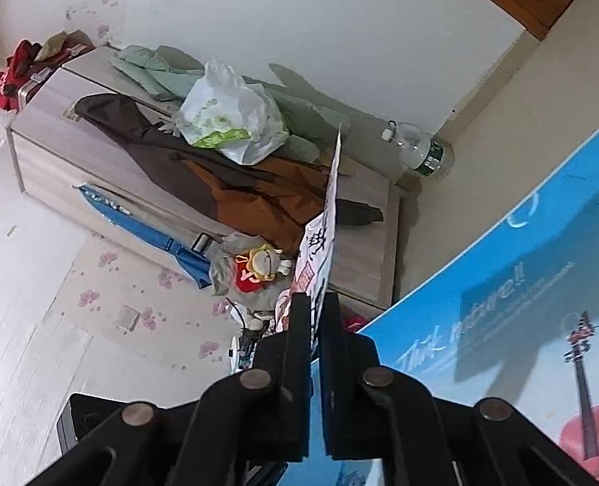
### How far apart, point to point, are pixel (x=275, y=295) and pixel (x=390, y=126)? [meters] Round it.
About 0.8 m.

### Is pixel (x=62, y=204) farther from the camera than pixel (x=562, y=235)? Write 1 for yes and 0 for no.
1

### I want to know how far pixel (x=362, y=217) is from the camera. [meters] Round it.
Its depth is about 1.6 m.

### What's the z-distance of pixel (x=392, y=274) from the camera? [meters] Round it.
Roughly 1.6 m.

### depth from camera for pixel (x=523, y=288)
[meters] Round it.
Pixel (x=523, y=288) sits about 0.2 m away.

### Ranking pixel (x=390, y=126) and pixel (x=275, y=295) by distance from the camera, which comes out farther?
That's pixel (x=390, y=126).

### Distance, pixel (x=362, y=217) to pixel (x=523, y=288)? [meters] Round it.
approx 1.3 m

